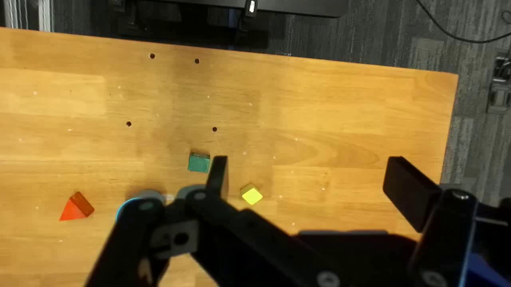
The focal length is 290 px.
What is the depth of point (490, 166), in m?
1.596
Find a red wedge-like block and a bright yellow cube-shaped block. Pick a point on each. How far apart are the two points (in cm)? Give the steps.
Red wedge-like block: pixel (78, 208), depth ~ 52.0 cm
Bright yellow cube-shaped block: pixel (250, 194), depth ~ 56.9 cm
Difference across the image ~ 30.5 cm
Depth difference = 56.9 - 52.0 = 4.9 cm
Total distance = sqrt(difference across the image**2 + depth difference**2) = sqrt(30.5**2 + 4.9**2) = 30.9 cm
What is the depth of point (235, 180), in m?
0.580
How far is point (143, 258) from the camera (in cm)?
8.3
